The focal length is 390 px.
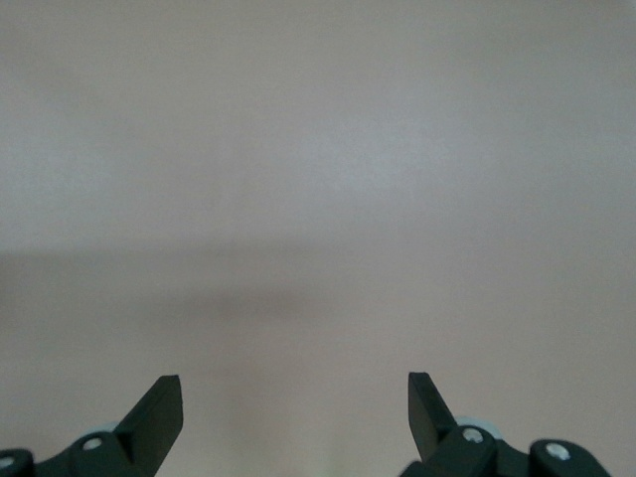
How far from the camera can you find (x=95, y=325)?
0.68 metres

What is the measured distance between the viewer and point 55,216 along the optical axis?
2.154ft

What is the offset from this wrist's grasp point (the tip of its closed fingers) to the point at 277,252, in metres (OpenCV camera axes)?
(-0.063, -0.038, 0.501)

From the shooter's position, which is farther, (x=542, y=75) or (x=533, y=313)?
(x=533, y=313)

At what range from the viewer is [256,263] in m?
0.67

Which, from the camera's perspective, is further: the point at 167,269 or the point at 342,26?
the point at 167,269

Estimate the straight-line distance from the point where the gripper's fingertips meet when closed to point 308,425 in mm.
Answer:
605

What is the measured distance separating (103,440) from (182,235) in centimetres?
58.6

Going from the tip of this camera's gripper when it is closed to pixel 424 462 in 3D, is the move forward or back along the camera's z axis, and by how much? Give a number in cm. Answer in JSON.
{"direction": "back", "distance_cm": 7.7}

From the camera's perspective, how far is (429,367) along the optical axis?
2.253 feet

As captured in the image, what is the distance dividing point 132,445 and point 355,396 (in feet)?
2.07

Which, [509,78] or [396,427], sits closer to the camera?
[509,78]

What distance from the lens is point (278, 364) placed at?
0.69 m

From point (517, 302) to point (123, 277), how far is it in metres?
0.69

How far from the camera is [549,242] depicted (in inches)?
26.07

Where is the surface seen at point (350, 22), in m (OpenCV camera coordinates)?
(0.048, -0.355, 0.622)

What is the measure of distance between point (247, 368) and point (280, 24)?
0.59 m

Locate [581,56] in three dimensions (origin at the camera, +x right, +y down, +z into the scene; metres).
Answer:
(0.430, -0.303, 0.626)

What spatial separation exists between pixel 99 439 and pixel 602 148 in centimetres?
78.9

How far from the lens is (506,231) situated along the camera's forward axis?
2.166 feet

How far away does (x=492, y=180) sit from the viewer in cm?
65.1

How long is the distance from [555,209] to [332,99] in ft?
1.39

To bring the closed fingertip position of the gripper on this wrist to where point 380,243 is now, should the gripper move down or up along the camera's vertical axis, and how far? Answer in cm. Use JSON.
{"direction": "up", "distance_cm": 5.3}

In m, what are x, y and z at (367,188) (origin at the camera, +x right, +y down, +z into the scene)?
(0.079, -0.088, 0.653)

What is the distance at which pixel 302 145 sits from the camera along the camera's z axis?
2.116 ft
